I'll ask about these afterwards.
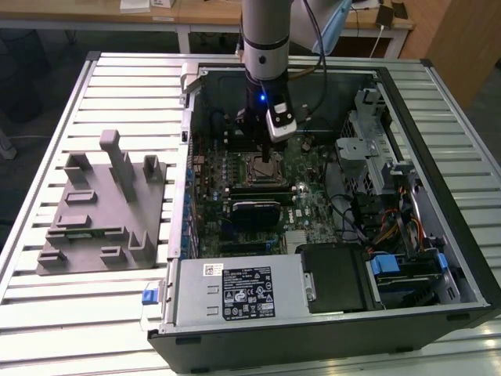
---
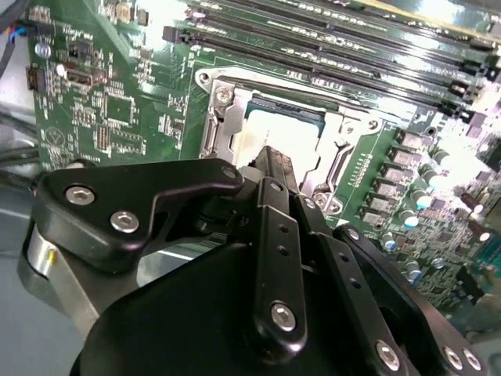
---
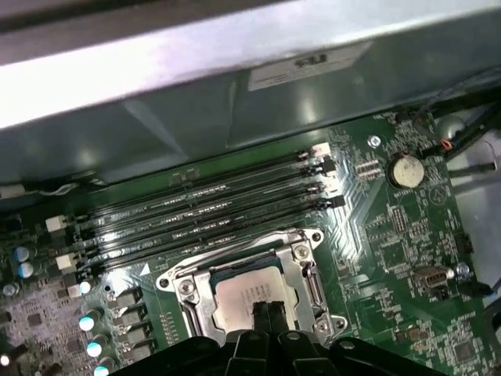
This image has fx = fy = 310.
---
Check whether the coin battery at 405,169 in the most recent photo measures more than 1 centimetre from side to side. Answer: yes
